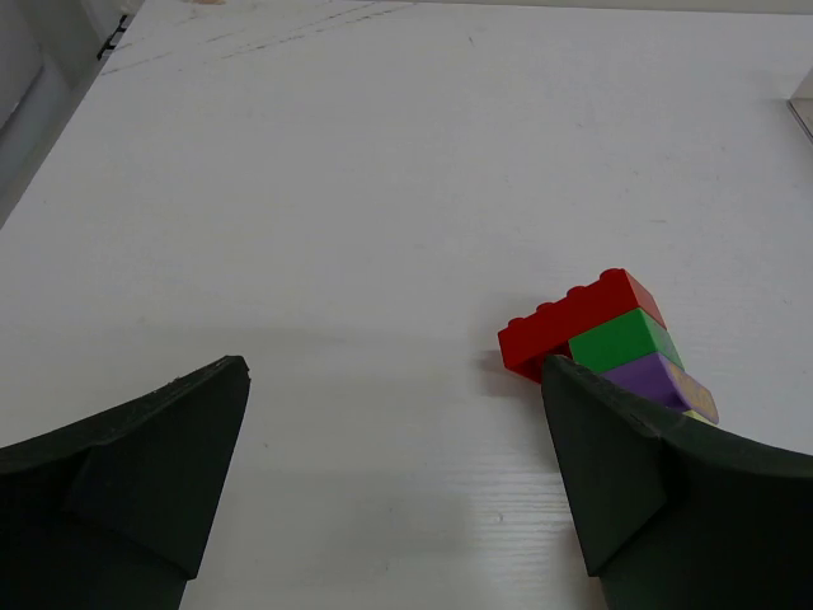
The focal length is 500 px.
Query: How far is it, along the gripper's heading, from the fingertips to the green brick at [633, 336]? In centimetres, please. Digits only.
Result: 3.2
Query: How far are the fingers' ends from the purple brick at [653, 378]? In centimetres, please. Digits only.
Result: 10.0
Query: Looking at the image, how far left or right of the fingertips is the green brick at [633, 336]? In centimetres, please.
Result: right: 9.2
